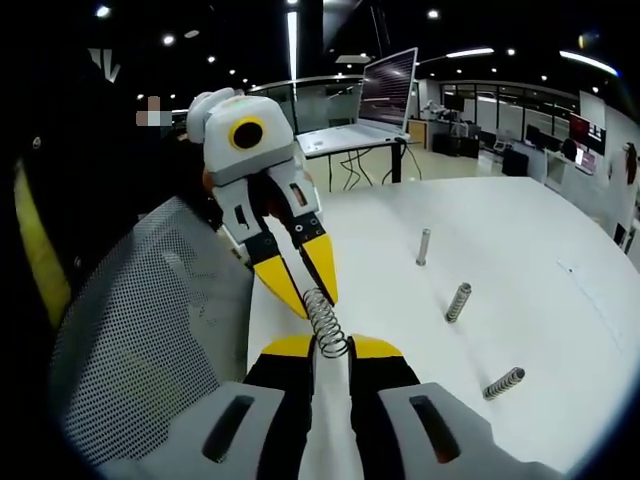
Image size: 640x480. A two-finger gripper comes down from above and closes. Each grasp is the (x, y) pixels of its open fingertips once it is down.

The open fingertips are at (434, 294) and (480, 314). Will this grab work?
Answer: Yes

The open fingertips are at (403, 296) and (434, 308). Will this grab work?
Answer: No

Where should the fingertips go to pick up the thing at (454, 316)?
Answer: [[442, 299], [472, 309]]

